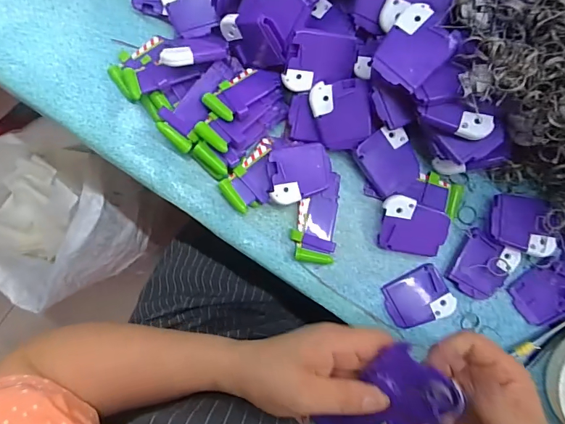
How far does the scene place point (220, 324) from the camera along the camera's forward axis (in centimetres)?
53.0

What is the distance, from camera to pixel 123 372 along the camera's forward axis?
0.318 meters

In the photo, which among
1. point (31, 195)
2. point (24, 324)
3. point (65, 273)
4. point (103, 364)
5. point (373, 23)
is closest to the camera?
point (103, 364)

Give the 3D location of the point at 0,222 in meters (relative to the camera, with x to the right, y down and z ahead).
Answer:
(-0.569, 0.021, 0.772)

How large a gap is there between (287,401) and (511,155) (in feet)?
0.994

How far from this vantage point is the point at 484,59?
31.5 centimetres

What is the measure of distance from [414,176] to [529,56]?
137 millimetres

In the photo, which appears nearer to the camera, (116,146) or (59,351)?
(59,351)

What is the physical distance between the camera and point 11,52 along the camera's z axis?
0.394 m

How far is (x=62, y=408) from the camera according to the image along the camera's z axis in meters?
0.265

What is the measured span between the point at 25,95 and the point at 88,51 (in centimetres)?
7.9

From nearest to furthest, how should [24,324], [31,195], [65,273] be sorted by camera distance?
[65,273]
[31,195]
[24,324]

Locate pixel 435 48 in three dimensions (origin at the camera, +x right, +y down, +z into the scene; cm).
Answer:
(12.1, -13.0, 33.4)

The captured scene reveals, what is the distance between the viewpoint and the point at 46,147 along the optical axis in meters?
0.817

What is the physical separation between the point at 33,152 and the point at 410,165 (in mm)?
759

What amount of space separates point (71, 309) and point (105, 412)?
0.852 m

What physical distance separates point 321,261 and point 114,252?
52.0 centimetres

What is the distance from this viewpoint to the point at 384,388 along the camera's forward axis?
286mm

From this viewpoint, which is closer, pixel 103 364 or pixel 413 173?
pixel 103 364

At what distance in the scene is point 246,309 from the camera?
0.543m

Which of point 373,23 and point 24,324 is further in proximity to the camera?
point 24,324

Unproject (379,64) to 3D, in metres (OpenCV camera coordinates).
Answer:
(0.079, -0.121, 0.341)

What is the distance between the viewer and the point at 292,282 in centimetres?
40.6
